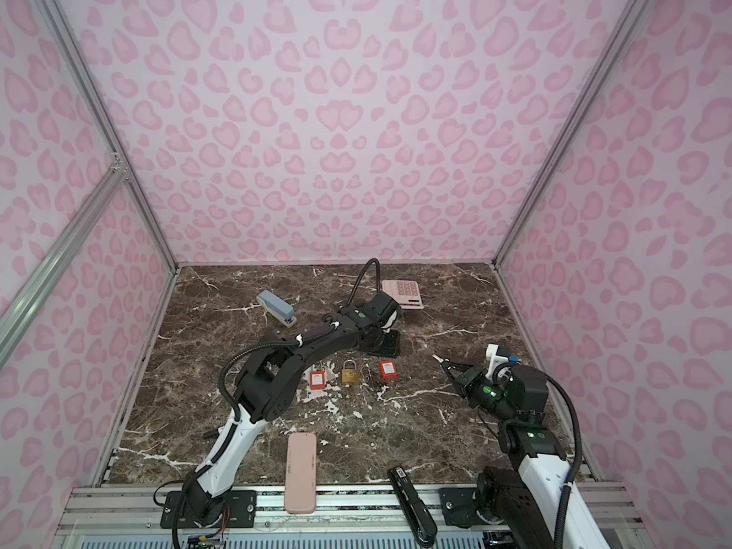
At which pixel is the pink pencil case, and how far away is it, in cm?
(301, 451), 80.4 cm
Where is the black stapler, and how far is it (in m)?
(419, 517), 0.692 m
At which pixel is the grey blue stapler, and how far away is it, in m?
(280, 310), 1.033 m
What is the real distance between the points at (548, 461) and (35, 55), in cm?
120.8
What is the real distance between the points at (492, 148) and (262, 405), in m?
0.907
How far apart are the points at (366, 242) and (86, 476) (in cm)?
103.2
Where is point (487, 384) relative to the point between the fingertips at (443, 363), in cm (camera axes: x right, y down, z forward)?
5.3, 2.4, -10.4
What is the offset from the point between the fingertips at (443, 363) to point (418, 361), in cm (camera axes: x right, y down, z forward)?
-0.8, 3.1, 17.2
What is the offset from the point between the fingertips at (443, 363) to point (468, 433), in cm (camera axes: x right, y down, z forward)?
7.9, 18.4, 4.5
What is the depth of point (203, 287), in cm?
116.7
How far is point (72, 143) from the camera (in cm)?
78.9
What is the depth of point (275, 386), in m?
0.561
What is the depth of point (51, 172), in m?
0.729
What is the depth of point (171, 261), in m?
1.234
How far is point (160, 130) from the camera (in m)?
0.903
